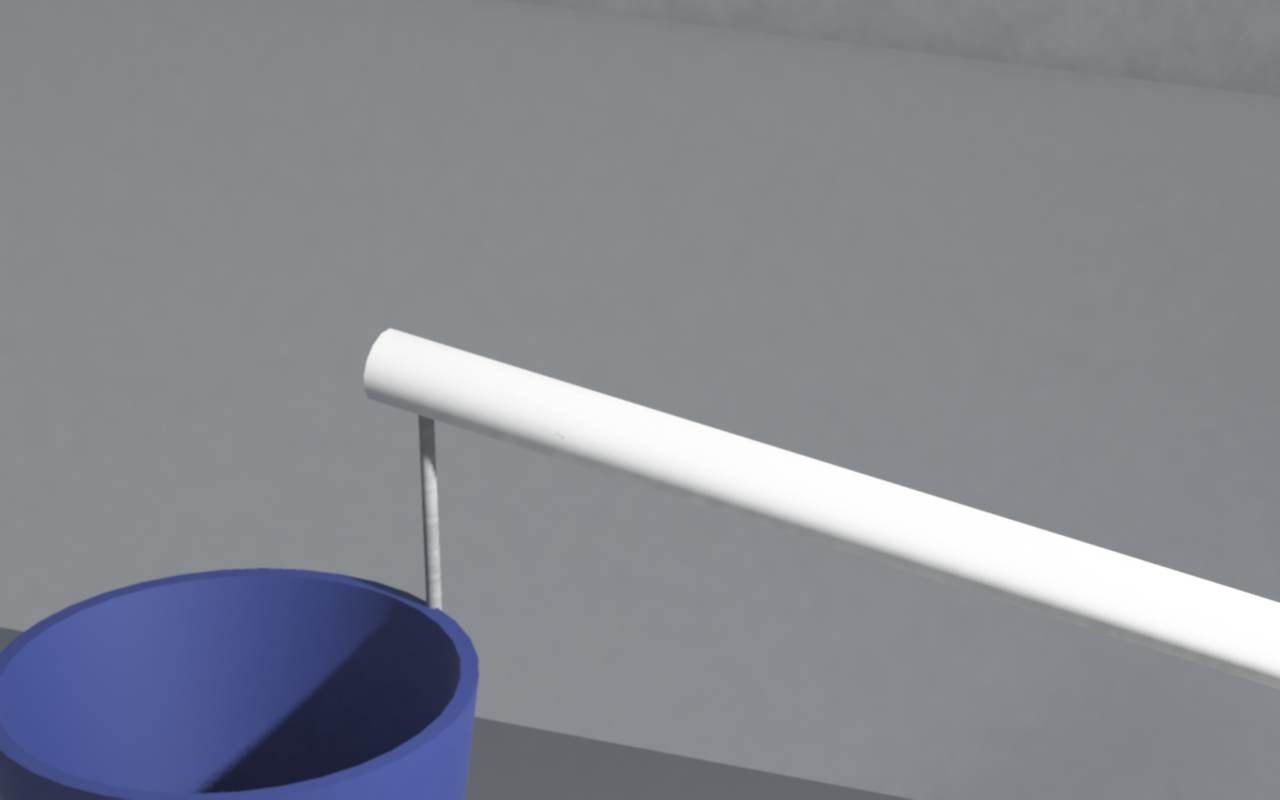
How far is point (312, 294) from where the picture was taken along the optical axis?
3.448m

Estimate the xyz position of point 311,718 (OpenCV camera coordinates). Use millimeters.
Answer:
(-58, 56, 587)

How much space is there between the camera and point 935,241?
3.569 m

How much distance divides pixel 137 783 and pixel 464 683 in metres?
0.075

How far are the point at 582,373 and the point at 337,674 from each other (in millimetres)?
2658

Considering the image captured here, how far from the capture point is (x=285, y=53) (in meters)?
4.239

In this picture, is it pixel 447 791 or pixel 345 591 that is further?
pixel 345 591

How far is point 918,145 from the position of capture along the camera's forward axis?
3.867m

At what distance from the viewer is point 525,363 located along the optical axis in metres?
3.266

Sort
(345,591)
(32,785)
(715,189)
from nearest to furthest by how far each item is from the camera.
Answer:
(32,785), (345,591), (715,189)

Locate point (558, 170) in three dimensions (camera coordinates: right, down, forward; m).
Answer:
(-0.094, -0.263, 3.802)

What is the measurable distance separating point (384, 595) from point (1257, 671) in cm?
15.8

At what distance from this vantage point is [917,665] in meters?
2.666

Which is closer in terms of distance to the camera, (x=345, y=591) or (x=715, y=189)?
(x=345, y=591)

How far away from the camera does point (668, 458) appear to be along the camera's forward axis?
53.0 centimetres

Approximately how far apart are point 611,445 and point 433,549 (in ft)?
0.153

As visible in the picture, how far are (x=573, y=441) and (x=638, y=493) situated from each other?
2.443 meters

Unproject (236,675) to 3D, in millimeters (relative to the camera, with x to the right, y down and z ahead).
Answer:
(-71, 49, 586)

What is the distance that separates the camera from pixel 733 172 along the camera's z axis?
149.11 inches

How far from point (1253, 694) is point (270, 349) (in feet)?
3.729

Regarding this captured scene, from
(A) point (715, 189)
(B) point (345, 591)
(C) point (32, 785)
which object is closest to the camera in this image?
(C) point (32, 785)

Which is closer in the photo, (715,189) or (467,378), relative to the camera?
(467,378)

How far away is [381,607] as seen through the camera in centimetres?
57.5
